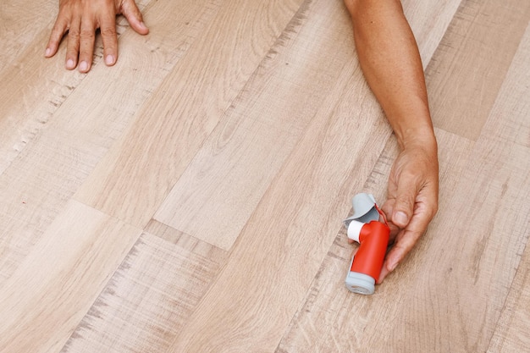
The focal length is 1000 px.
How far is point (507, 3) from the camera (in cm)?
132.2
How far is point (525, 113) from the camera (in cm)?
120.9
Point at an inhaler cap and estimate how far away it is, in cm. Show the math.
Pixel: (363, 209)
Opposite edges: (347, 226), (372, 195)
Size in pixels = √((372 − 347)² + (226 − 195)²) = 40 px
Actual size ≈ 4.3 cm
Depth = focal length × actual size ÷ size in pixels = 1000 × 4.3 ÷ 40 = 107.5 cm
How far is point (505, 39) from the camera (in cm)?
128.3
